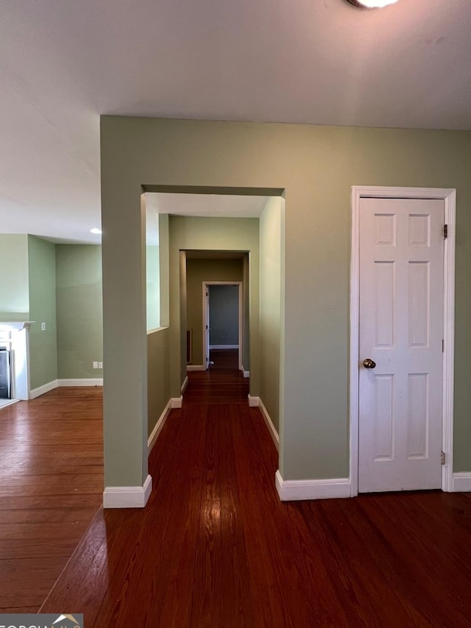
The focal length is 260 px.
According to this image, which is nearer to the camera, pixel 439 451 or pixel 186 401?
pixel 439 451

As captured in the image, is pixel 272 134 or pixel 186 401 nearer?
pixel 272 134

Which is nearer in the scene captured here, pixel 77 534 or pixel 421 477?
pixel 77 534

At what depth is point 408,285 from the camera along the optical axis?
71.2 inches

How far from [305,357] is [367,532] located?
1.06 m

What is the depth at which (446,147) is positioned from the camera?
180 cm

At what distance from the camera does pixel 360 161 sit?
1.76m

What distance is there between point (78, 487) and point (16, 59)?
264cm

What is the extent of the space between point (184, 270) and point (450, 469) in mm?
3605

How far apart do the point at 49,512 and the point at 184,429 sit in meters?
1.34

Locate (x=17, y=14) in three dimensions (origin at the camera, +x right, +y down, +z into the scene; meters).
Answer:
(-0.89, -1.23, 1.06)

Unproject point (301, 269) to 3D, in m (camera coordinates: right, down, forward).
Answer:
(0.44, -0.30, 1.75)

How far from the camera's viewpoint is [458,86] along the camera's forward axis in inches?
57.0

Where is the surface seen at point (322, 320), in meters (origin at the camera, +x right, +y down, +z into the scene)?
(0.59, 0.04, 1.77)

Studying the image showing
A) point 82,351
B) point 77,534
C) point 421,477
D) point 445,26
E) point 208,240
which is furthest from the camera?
point 82,351

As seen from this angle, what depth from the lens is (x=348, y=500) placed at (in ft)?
5.73

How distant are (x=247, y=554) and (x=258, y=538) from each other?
119 mm

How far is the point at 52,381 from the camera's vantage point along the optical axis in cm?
449

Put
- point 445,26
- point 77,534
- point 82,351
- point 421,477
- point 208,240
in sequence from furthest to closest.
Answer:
point 82,351 → point 208,240 → point 421,477 → point 77,534 → point 445,26

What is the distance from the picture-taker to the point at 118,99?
1504 millimetres

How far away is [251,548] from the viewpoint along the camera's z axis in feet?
4.56

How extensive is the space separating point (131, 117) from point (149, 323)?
12.3ft

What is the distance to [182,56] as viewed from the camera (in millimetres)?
1257
